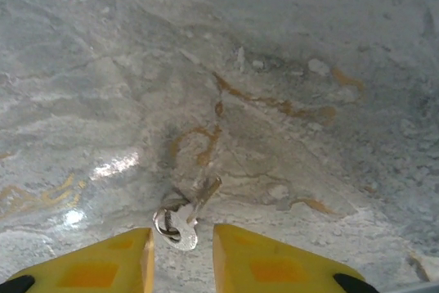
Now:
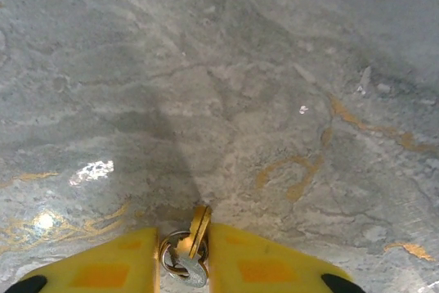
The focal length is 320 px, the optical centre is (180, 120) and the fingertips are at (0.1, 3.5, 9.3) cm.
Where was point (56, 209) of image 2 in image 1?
[18, 183]
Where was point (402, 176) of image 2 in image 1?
[290, 139]
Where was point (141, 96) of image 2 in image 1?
[66, 85]
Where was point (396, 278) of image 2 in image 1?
[306, 231]
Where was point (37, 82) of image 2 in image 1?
out of view
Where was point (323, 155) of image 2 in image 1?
[220, 125]
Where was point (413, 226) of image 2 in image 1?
[309, 183]
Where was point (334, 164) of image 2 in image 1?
[231, 133]
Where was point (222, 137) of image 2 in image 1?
[135, 114]
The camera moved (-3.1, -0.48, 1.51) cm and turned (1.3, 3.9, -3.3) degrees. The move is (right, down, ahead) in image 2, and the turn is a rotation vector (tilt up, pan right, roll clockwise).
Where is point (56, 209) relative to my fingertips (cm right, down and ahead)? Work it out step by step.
Same point in image 1: (18, 183)
Lens distortion: small
Corrected for the turn = (18, 183) rotated by (-1.3, -3.9, 3.3) degrees = (-15, 183)
Disparity in x = -15 − 56 = -71 px
Pixels from centre = -15 − 180 = -195 px
Depth = (focal length × move right − pixels from centre × move ahead) ÷ disparity = (320 × (-3.1) − (-195) × 1.51) ÷ (-71) = (-992 − (-294.45)) ÷ (-71) = -697.55 ÷ (-71) = 9.8 cm
Right of the camera = (x − centre x) × depth ÷ focal length = (56 − 180) × 9.8 ÷ 320 = -3.8 cm
Down from the camera = (y − centre y) × depth ÷ focal length = (209 − 120) × 9.8 ÷ 320 = 2.7 cm
From the fingertips = (right, down, depth) − fingertips = (-3.8, 2.7, 9.8) − (0.1, 3.5, 9.3) = (-3.9, -0.8, 0.5) cm
Between the fingers? maybe
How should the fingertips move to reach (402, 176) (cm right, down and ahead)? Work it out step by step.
Same point in image 1: (290, 139)
Lens distortion: small
Corrected for the turn = (290, 139) rotated by (-1.3, -3.9, 3.3) degrees = (265, 151)
Disparity in x = 265 − 402 = -137 px
Pixels from centre = 265 − 180 = 85 px
Depth = (focal length × move right − pixels from centre × move ahead) ÷ disparity = (320 × (-3.1) − 85 × 1.51) ÷ (-137) = (-992 − 128.35) ÷ (-137) = -1120.35 ÷ (-137) = 8.2 cm
Right of the camera = (x − centre x) × depth ÷ focal length = (402 − 180) × 8.2 ÷ 320 = 5.7 cm
Down from the camera = (y − centre y) × depth ÷ focal length = (176 − 120) × 8.2 ÷ 320 = 1.4 cm
From the fingertips = (right, down, depth) − fingertips = (5.7, 1.4, 8.2) − (0.1, 3.5, 9.3) = (5.6, -2.1, -1.1) cm
Between the fingers? no
